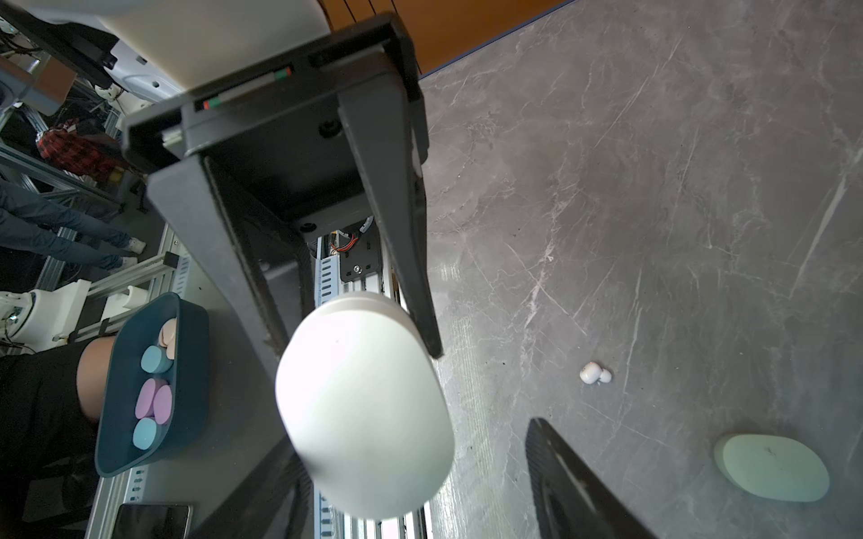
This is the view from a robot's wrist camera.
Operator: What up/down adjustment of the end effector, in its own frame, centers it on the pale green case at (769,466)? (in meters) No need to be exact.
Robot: 0.15 m down
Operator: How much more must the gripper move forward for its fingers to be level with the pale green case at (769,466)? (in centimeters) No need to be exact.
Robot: 8 cm
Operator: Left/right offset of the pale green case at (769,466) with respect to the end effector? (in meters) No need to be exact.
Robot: 0.27 m to the right
